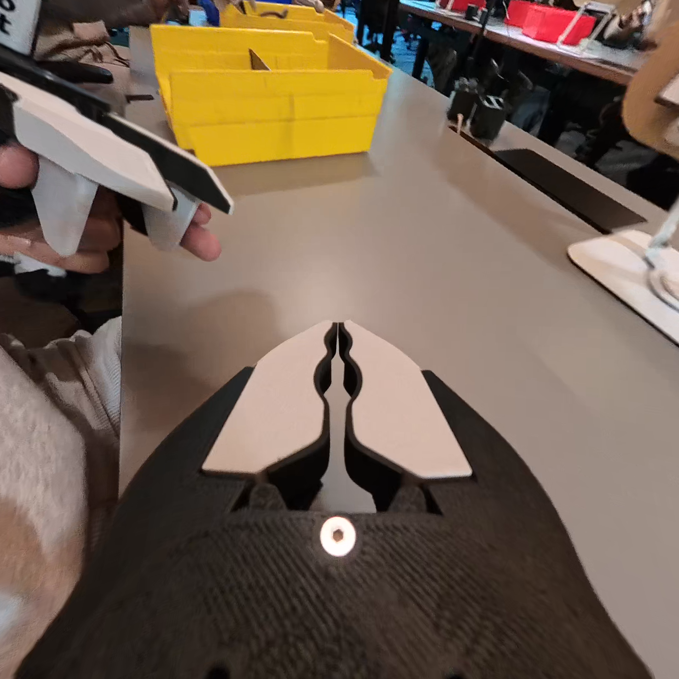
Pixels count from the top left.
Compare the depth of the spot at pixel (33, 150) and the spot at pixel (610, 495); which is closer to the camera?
The spot at pixel (33, 150) is closer to the camera.
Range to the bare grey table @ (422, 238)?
13.6 in.
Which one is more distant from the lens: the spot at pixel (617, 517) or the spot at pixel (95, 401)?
Looks like the spot at pixel (95, 401).
